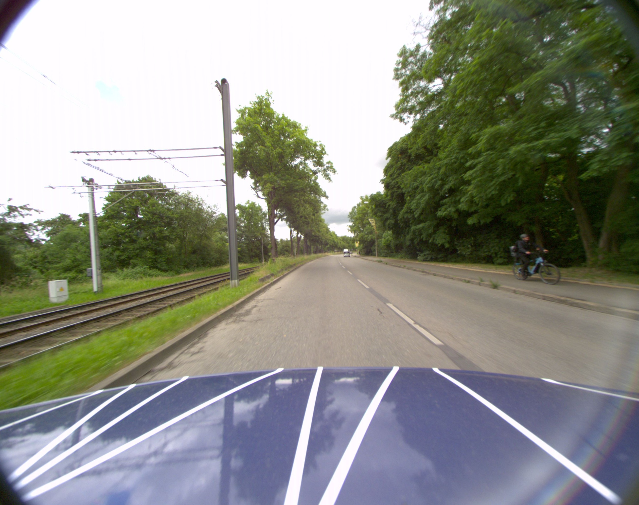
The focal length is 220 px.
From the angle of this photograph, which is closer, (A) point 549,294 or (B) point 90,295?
(A) point 549,294

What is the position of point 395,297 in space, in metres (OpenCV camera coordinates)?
(2.76, 1.56, 8.34)

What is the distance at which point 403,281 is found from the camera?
1262cm

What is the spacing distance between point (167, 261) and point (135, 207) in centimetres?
758

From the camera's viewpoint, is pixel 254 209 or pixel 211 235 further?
pixel 254 209

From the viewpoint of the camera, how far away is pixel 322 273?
19.1 meters

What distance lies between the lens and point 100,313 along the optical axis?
10.4 meters

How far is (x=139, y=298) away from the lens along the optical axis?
14207mm

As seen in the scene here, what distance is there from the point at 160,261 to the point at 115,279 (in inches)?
310

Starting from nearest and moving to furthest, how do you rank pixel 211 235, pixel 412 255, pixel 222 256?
pixel 412 255 < pixel 211 235 < pixel 222 256

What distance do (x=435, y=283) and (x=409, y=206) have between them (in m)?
11.8

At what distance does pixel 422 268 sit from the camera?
18.3 meters

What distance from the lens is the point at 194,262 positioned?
30.3m

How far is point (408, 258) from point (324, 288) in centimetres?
2103

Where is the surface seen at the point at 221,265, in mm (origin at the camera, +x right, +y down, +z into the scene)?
(-17603, 1817, 40014)

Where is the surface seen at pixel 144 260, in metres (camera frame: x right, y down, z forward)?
(-18.12, 0.51, 23.08)

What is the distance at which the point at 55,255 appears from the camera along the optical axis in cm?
1930

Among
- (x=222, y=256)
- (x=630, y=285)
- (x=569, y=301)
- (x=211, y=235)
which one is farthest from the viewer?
(x=222, y=256)

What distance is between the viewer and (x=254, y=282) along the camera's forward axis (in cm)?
1171

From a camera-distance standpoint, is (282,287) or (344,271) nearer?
(282,287)

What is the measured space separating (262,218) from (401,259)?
39349 millimetres

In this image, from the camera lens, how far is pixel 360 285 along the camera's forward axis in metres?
11.6

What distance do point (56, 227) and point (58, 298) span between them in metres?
16.5
